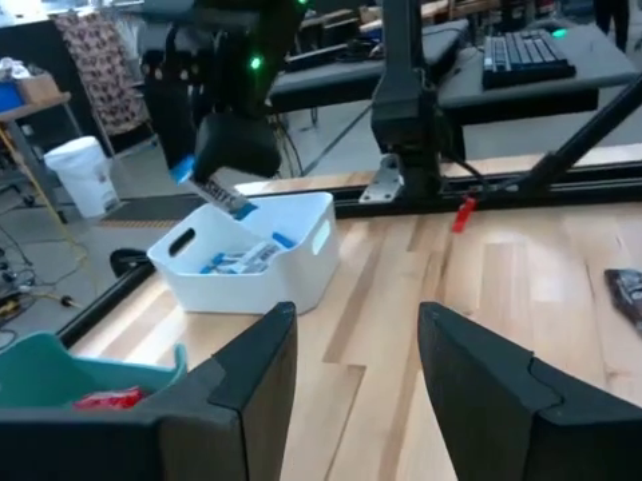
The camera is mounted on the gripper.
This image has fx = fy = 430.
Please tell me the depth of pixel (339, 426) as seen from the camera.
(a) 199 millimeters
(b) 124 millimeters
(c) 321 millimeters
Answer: (c)
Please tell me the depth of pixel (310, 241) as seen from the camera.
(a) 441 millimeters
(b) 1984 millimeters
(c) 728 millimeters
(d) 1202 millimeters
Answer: (a)
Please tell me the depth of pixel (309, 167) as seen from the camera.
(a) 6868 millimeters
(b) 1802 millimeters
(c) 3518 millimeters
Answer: (c)
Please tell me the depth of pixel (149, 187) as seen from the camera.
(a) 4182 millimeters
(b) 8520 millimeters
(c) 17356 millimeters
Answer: (a)
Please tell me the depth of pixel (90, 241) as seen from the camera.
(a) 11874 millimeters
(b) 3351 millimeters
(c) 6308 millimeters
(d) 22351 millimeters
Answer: (b)
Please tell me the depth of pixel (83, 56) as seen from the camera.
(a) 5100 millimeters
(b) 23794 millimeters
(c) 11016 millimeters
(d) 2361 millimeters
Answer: (a)
